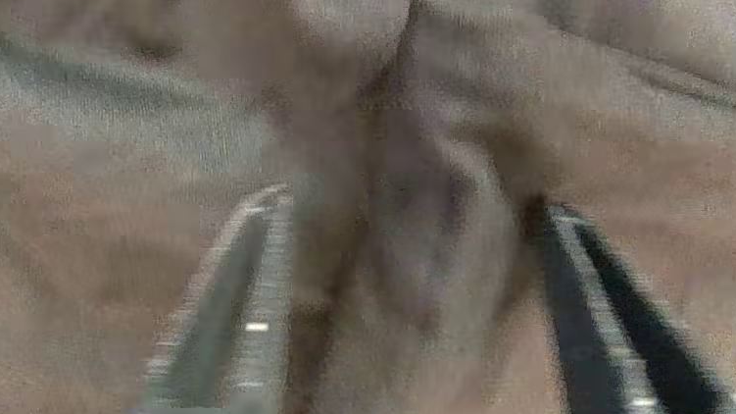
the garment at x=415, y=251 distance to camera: 14.0 cm
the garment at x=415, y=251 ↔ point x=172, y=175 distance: 5.7 cm
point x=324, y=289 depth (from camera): 15.1 cm
